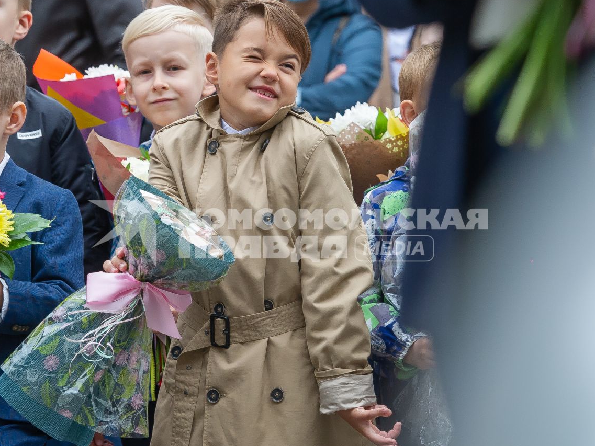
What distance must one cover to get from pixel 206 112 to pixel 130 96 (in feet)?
4.89

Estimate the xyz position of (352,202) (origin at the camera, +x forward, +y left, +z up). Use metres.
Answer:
(6.24, -0.16, 0.06)

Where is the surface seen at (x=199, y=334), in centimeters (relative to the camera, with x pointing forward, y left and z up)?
(609, 28, -31)

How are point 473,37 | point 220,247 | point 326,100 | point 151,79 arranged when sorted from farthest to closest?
point 326,100 → point 151,79 → point 220,247 → point 473,37

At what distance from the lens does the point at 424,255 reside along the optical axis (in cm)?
295

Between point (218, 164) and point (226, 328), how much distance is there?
20.1 inches

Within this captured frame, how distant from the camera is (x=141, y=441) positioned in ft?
24.2

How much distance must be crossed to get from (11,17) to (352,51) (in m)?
2.24

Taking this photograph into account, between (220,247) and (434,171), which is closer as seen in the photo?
(434,171)

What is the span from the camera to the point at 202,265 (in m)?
5.45

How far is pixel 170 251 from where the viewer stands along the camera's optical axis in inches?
214

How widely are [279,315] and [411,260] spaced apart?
3090mm

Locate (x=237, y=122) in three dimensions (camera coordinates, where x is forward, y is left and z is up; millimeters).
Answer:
(6395, 176, 298)

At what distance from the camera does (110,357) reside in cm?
602

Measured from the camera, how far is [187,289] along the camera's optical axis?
573 cm

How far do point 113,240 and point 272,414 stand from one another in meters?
2.22

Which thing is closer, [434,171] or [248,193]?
[434,171]

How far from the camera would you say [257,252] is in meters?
6.06

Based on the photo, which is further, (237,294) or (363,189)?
(363,189)

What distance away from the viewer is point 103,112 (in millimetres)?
8038

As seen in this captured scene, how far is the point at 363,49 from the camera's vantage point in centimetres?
994

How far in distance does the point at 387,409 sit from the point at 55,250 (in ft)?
4.70

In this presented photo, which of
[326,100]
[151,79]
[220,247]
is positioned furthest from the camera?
[326,100]
